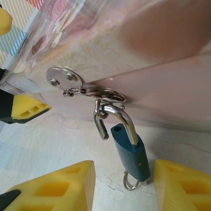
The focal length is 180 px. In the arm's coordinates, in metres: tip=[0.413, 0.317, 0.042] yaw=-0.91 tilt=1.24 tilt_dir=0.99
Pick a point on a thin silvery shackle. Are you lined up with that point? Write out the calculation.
Thin silvery shackle: at (124, 117)
Spot straight below the gripper: (132, 171)
Offset right in the image ~ 0.018 m, ignoring height (the point only appears left of the landing spot because of the viewpoint)
Offset up in the image ~ 0.015 m
Image right, in the arm's axes = (cos(yaw), sin(yaw)) = (cos(-0.91), sin(-0.91)) = (0.614, -0.790)
Image up, in the arm's axes = (-sin(yaw), cos(yaw)) = (0.790, 0.614)
Move = offset right * image right + offset up * image up = 0.018 * (0.614, -0.790) + 0.015 * (0.790, 0.614) = (0.023, -0.005) m
New position = tip + move = (0.413, 0.317) + (0.023, -0.005) = (0.436, 0.312) m
Length of the move = sqrt(0.023**2 + (-0.005)**2) = 0.024 m
Lined up (within 0.02 m)? 0.024 >= 0.02, so no
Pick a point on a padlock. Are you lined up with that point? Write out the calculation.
Padlock: at (130, 150)
Spot straight below the gripper: (132, 171)
Offset right in the image ~ 0.010 m
Offset up in the image ~ 0.006 m
Image right, in the arm's axes = (cos(yaw), sin(yaw)) = (cos(-0.91), sin(-0.91)) = (0.614, -0.790)
Image up, in the arm's axes = (-sin(yaw), cos(yaw)) = (0.790, 0.614)
Move = offset right * image right + offset up * image up = 0.010 * (0.614, -0.790) + 0.006 * (0.790, 0.614) = (0.011, -0.004) m
New position = tip + move = (0.413, 0.317) + (0.011, -0.004) = (0.424, 0.313) m
Length of the move = sqrt(0.011**2 + (-0.004)**2) = 0.012 m
Lined up (within 0.02 m)? 0.012 < 0.02, so yes
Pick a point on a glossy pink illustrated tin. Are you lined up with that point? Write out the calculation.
Glossy pink illustrated tin: at (184, 80)
Spot straight below the gripper: (132, 171)
Offset right in the image ~ 0.051 m
Offset up in the image ~ 0.011 m
Image right, in the arm's axes = (cos(yaw), sin(yaw)) = (cos(-0.91), sin(-0.91)) = (0.614, -0.790)
Image up, in the arm's axes = (-sin(yaw), cos(yaw)) = (0.790, 0.614)
Move = offset right * image right + offset up * image up = 0.051 * (0.614, -0.790) + 0.011 * (0.790, 0.614) = (0.040, -0.034) m
New position = tip + move = (0.413, 0.317) + (0.040, -0.034) = (0.453, 0.283) m
Length of the move = sqrt(0.040**2 + (-0.034)**2) = 0.052 m
Lined up (within 0.02 m)? 0.052 >= 0.02, so no
